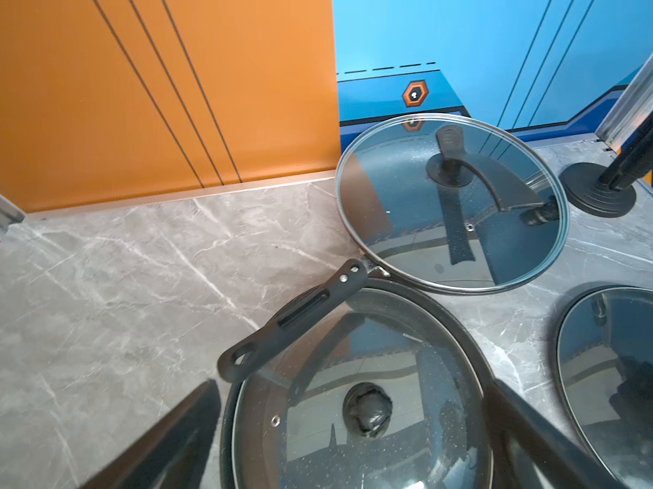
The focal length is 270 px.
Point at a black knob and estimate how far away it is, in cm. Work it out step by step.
Position in the image: (366, 408)
Edges: (343, 402), (390, 417)
Span in pixels = √((390 − 343)² + (417 − 402)²) = 49 px
Physical span ≈ 4.3 cm
Distance from the camera = focal length × physical span / span in pixels = 270 × 4.3 / 49 = 23.7 cm
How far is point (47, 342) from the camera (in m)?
0.358
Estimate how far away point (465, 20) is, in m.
0.400
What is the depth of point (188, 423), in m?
0.076
